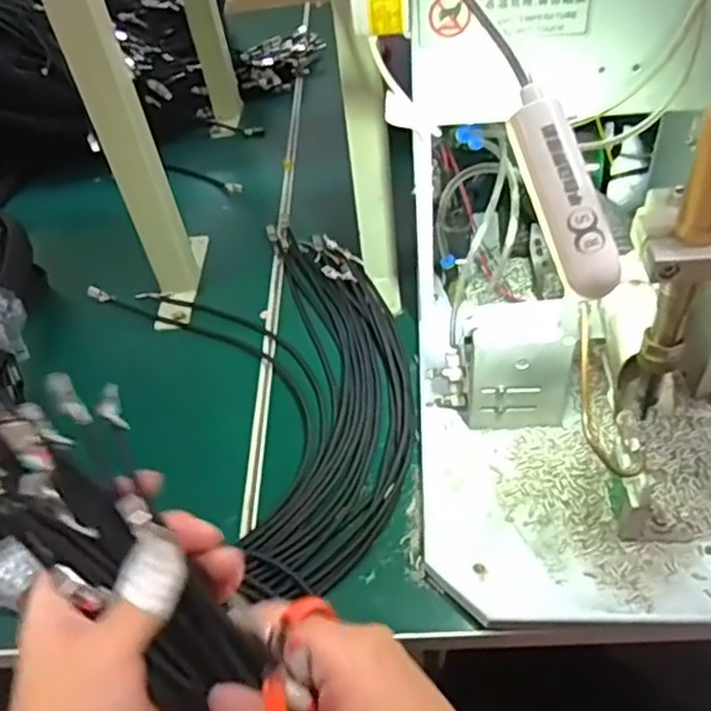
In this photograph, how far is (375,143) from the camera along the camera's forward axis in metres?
0.524

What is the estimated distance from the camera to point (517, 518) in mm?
436

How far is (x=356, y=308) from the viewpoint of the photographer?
58.9 centimetres

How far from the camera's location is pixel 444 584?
1.371 feet

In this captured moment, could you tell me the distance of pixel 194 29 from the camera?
77.4 cm

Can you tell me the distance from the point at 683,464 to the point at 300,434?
25.7cm

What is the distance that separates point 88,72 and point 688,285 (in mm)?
408

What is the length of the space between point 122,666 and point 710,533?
1.099 ft

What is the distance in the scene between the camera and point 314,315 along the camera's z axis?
59.6 centimetres

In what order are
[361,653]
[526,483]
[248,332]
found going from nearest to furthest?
1. [361,653]
2. [526,483]
3. [248,332]

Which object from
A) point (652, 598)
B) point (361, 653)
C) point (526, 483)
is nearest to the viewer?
point (361, 653)

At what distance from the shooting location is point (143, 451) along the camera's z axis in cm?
56.3

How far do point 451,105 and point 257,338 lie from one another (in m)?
0.249

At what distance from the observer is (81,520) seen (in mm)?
288

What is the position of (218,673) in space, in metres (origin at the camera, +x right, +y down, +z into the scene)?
(-0.055, 0.129, 0.286)

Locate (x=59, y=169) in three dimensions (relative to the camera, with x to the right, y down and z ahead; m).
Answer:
(-0.328, -0.206, 0.783)

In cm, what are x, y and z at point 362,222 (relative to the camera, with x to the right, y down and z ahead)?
(0.6, -10.9, 57.9)

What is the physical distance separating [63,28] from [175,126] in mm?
385

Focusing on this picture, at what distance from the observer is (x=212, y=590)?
11.28 inches

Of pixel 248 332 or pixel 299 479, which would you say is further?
pixel 248 332

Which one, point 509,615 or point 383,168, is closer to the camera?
point 509,615

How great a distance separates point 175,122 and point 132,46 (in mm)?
116

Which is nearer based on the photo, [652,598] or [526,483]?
[652,598]
